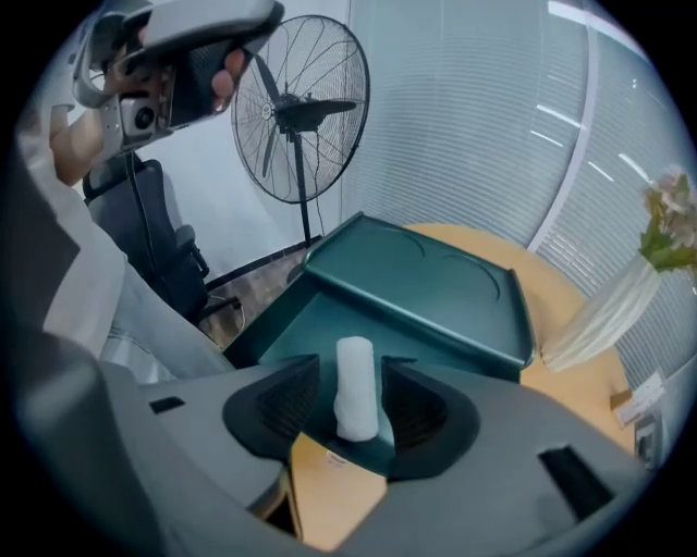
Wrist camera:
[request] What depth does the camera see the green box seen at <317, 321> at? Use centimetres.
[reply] The depth is 19.3cm.
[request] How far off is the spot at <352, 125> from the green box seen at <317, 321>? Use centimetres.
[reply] Roughly 53.7cm.
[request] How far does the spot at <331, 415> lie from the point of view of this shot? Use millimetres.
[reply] Depth: 127mm.
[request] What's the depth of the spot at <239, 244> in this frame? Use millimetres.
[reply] I'd say 1204mm.
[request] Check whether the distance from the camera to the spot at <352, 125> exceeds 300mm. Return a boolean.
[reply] True
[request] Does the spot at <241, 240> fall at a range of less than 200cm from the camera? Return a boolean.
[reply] True
